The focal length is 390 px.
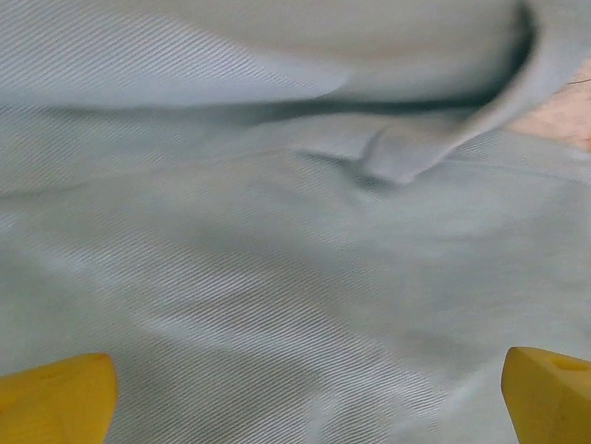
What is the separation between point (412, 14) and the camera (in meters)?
0.223

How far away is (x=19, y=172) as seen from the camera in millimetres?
154

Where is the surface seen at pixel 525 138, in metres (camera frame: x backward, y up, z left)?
(-0.229, 0.050, -0.137)

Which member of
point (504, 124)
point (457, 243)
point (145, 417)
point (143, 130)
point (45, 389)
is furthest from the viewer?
point (504, 124)

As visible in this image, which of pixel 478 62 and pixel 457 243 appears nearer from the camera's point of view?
pixel 457 243

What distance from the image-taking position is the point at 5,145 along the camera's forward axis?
15.5 centimetres

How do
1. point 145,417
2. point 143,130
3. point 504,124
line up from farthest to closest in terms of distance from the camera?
point 504,124
point 143,130
point 145,417

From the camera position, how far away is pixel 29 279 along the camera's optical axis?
149 millimetres

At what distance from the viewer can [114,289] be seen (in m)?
0.156

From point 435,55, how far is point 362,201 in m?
0.100

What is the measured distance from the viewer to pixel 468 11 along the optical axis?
0.236 meters

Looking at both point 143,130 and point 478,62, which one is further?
point 478,62

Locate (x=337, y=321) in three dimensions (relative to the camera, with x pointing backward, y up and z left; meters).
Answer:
(-0.178, -0.046, -0.019)

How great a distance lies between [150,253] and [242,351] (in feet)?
0.185

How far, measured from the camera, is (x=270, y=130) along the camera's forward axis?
186 millimetres

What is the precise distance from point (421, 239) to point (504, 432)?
105mm

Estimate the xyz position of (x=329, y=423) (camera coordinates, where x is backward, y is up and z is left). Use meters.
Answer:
(-0.168, -0.088, -0.015)

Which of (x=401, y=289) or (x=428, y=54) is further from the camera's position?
(x=428, y=54)

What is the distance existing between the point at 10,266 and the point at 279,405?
0.120m

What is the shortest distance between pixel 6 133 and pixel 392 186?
17.1cm

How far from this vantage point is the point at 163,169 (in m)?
0.170

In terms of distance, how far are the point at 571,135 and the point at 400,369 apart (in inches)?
7.24

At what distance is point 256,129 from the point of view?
18.5 cm
